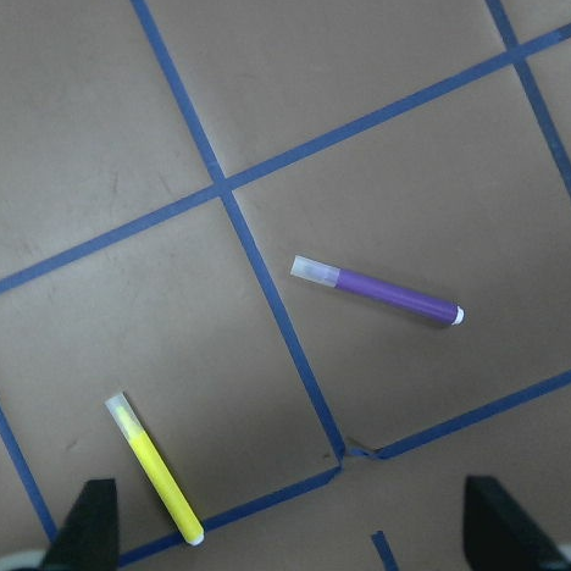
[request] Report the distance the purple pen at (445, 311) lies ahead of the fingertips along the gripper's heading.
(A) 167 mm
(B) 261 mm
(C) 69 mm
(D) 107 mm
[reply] B
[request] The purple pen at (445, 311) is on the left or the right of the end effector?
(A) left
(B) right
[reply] B
